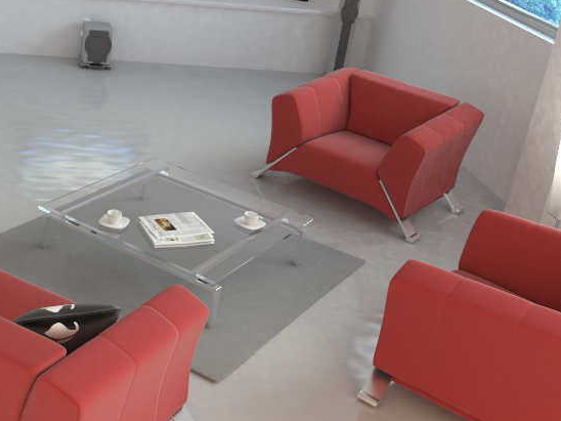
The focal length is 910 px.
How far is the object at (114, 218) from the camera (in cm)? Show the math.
Edge pixels: (98, 220), (130, 220)
Physical span: about 17.0 cm
Apparent span = 130 - 98 = 32 px
Distance from the camera = focal length * physical span / apparent span = 910 * 17.0 / 32 = 483.4 cm
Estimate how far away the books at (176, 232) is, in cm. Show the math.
Edge pixels: (145, 233), (210, 227)
Physical span: about 35.3 cm
Apparent span = sqrt((210 - 145)^2 + (233 - 227)^2) = 65 px
Distance from the camera = focal length * physical span / apparent span = 910 * 35.3 / 65 = 494.2 cm
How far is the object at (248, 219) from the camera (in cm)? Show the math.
Edge pixels: (234, 221), (265, 221)
Physical span: about 17.3 cm
Apparent span = 265 - 234 = 31 px
Distance from the camera = focal length * physical span / apparent span = 910 * 17.3 / 31 = 507.8 cm
